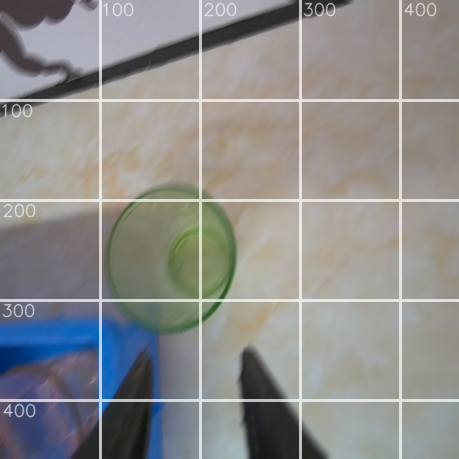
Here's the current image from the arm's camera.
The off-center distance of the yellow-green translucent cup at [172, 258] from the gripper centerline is 19 millimetres left.
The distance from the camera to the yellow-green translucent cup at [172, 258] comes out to 248 millimetres.
